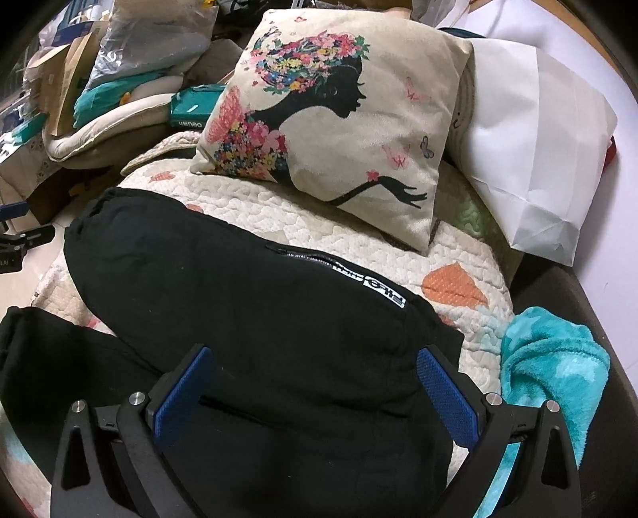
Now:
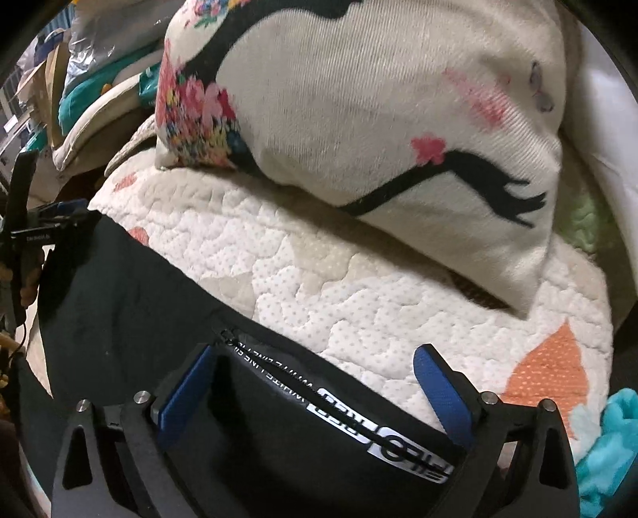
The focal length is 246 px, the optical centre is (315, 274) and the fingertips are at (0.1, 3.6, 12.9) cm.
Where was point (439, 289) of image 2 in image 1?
[378, 240]
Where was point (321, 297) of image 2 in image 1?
[322, 241]
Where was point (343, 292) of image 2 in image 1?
[332, 239]
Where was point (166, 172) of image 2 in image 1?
[201, 176]
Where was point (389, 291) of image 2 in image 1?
[354, 240]
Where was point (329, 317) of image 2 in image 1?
[327, 249]
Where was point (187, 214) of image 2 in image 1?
[233, 200]
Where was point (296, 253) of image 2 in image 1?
[306, 223]
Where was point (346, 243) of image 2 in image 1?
[330, 220]
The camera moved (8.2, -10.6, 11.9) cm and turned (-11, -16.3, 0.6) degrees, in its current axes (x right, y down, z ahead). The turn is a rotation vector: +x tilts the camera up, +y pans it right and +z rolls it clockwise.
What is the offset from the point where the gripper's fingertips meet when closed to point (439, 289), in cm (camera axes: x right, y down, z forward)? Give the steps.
Match in image 1: (378, 240)
Lens distortion: small
Without the rotation = (378, 240) rotated by (11, 16.3, -0.6) degrees = (466, 180)
Disparity in y = 180 - 289 = -109 px
Pixels from centre = 180 - 274 = -94 px
Depth = (focal length × move down - pixels from centre × move ahead) / disparity = (246 × (-10.6) - (-94) × 11.9) / (-109) = (-2607.6 - (-1118.6)) / (-109) = -1489 / (-109) = 13.7 cm
Right of the camera ≈ 7.6 cm
Down from the camera ≈ 0.9 cm
From the fingertips = (right, down, depth) - fingertips = (7.6, 0.9, 13.7) - (0.1, 3.6, 12.9) = (7.5, -2.7, 0.8) cm
Between the fingers? no
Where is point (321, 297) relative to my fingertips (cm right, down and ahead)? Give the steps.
Match in image 1: (322, 241)
Lens distortion: small
Without the rotation = (322, 241) rotated by (11, 16.3, -0.6) degrees = (396, 187)
Disparity in y = 187 - 297 = -110 px
Pixels from centre = 187 - 274 = -87 px
Depth = (focal length × move down - pixels from centre × move ahead) / disparity = (246 × (-10.6) - (-87) × 11.9) / (-110) = (-2607.6 - (-1035.3)) / (-110) = -1572.3 / (-110) = 14.3 cm
Right of the camera = (x - centre x) × depth / focal length = (321 - 315) × 14.3 / 246 = 0.3 cm
Down from the camera = (y - centre y) × depth / focal length = (297 - 274) × 14.3 / 246 = 1.3 cm
From the fingertips = (right, down, depth) - fingertips = (0.3, 1.3, 14.3) - (0.1, 3.6, 12.9) = (0.2, -2.3, 1.4) cm
Between the fingers? no
